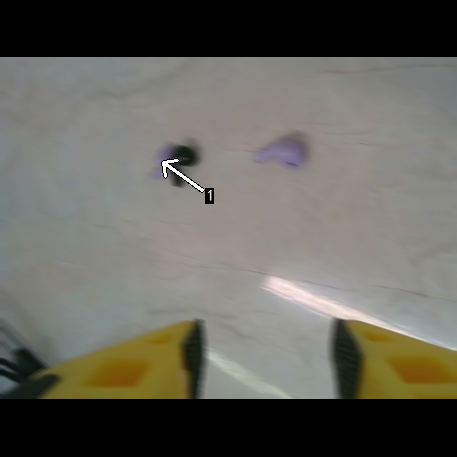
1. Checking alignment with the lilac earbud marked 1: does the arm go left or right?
left
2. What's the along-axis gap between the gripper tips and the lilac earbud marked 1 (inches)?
~6.6 inches
